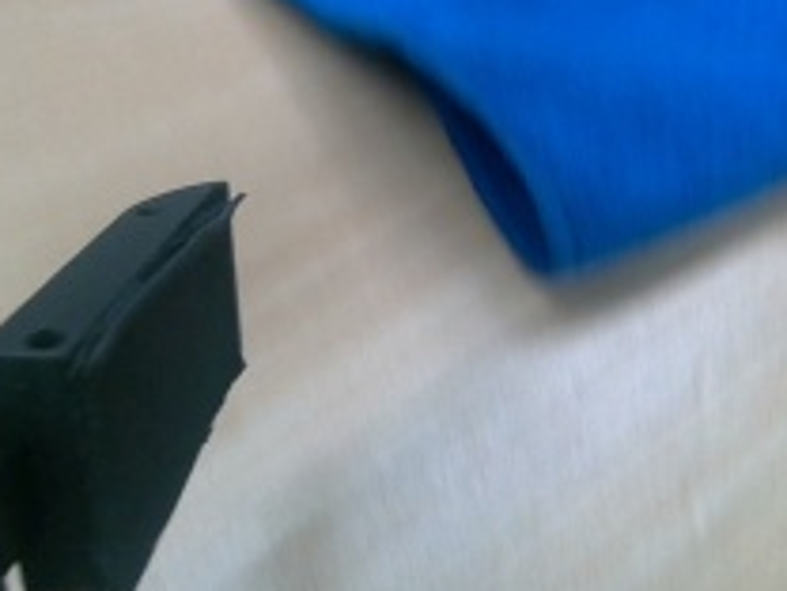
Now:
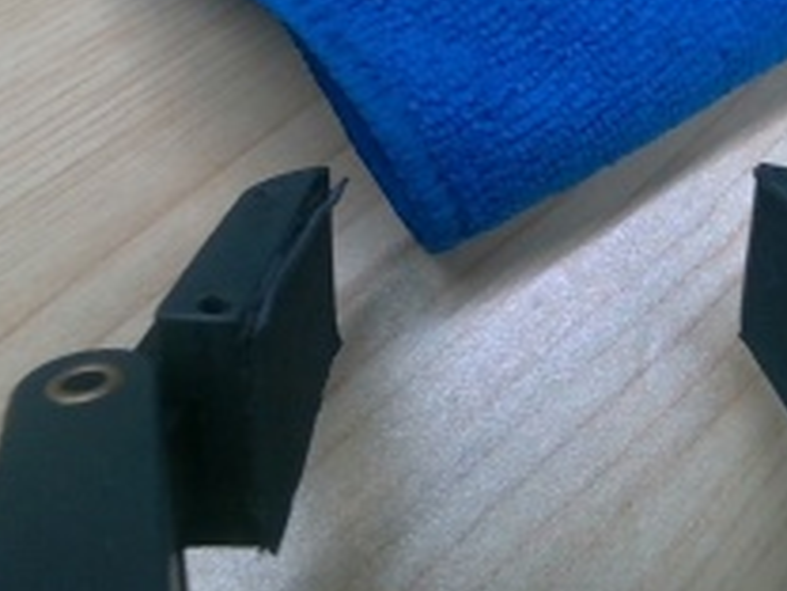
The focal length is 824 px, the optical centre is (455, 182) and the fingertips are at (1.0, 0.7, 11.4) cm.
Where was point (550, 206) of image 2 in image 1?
[639, 256]
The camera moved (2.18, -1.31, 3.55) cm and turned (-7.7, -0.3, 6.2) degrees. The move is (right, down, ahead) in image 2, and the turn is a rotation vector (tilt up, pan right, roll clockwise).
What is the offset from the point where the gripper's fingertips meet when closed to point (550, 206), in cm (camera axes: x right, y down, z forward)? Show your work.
Same point in image 1: (639, 256)
Lens distortion: small
Without the rotation = (639, 256) rotated by (7.7, 0.3, -6.2) degrees = (644, 125)
Disparity in x = 644 − 550 = 94 px
Pixels from centre = 644 − 455 = 189 px
Depth = (focal length × move right − pixels from centre × move ahead) ÷ disparity = (824 × 2.18 − 189 × 3.55) ÷ 94 = (1796.32 − 670.95) ÷ 94 = 1125.37 ÷ 94 = 12.0 cm
Right of the camera = (x − centre x) × depth ÷ focal length = (550 − 455) × 12.0 ÷ 824 = 1.4 cm
Down from the camera = (y − centre y) × depth ÷ focal length = (206 − 182) × 12.0 ÷ 824 = 0.3 cm
From the fingertips = (right, down, depth) − fingertips = (1.4, 0.3, 12.0) − (1.0, 0.7, 11.4) = (0.4, -0.4, 0.6) cm
Would closing now pinch that exact spot? maybe
